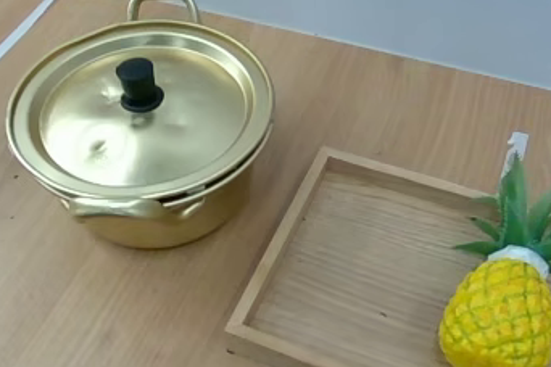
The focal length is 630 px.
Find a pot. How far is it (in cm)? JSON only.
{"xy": [140, 121], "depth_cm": 38.6}
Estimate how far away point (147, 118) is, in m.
0.387
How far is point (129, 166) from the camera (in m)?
0.368
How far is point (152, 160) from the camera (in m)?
0.371
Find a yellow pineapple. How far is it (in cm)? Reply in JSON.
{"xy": [498, 329], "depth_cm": 30.7}
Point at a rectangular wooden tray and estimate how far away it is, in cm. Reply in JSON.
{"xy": [355, 280], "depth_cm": 39.4}
